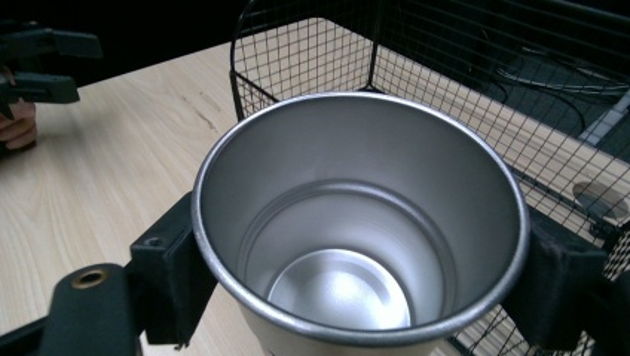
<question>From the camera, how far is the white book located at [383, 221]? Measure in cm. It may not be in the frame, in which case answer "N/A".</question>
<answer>N/A</answer>
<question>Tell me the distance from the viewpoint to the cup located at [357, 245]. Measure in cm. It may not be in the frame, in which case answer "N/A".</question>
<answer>12.5 cm</answer>
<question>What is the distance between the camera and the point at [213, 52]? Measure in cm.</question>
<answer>53.9 cm</answer>
